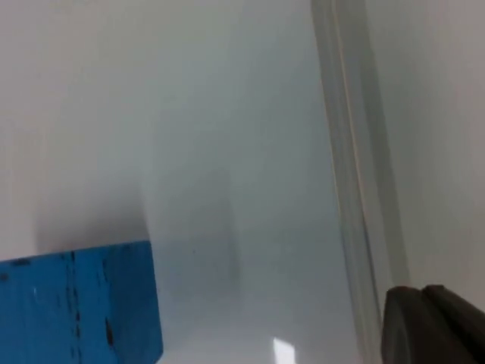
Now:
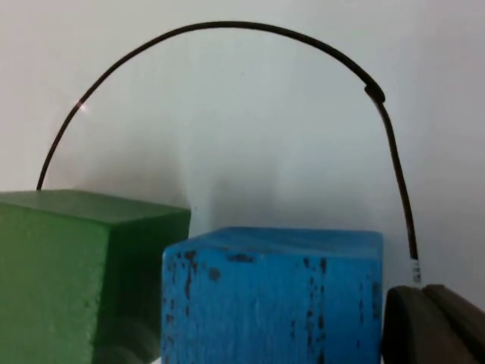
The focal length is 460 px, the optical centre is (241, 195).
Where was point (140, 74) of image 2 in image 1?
out of view
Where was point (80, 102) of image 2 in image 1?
out of view
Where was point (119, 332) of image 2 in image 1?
out of view
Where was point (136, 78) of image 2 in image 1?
out of view
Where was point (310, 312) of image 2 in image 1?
moved
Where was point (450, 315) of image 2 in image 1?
on the gripper
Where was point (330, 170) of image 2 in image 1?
out of view
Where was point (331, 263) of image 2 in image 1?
moved
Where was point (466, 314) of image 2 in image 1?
on the gripper
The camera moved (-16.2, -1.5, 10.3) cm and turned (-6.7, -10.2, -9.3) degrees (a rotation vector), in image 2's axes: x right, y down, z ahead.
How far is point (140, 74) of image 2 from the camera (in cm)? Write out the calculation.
Same point in image 1: out of view, so can't triangulate
Depth ≈ 16.7 cm
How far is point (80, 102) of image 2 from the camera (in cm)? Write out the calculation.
Same point in image 1: out of view, so can't triangulate
Depth ≈ 17.3 cm
